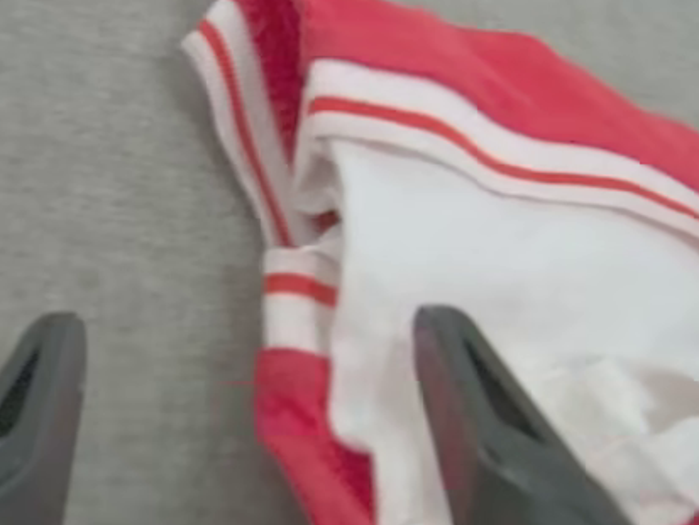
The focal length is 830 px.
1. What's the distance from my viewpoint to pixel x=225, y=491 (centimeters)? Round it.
The camera is 14 centimeters from pixel x=225, y=491.
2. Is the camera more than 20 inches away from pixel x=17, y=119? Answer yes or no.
No.
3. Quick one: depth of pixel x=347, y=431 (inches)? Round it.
It's about 6 inches away.
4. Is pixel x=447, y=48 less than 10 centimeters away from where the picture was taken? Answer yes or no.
No.
